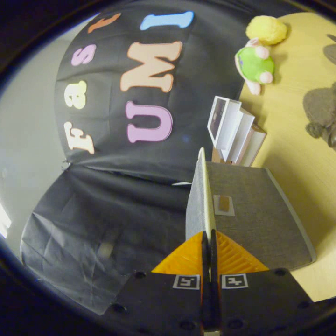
What is the depth value of the point at column 244, row 199? 21.4 cm.
does the camera sit more than 70 cm from the point at column 118, row 203
True or false? True.
Is the point at column 124, row 124 at a shallower depth than the wooden table at column 310, row 187? True or false? False.
Tell me if the point at column 290, row 114 is farther away than the point at column 134, row 248. True or false? False.
What distance separates the point at column 258, row 270 from the camera? 6.0 cm.
Depth of the point at column 120, row 243 from the viewer? 75.3 cm.
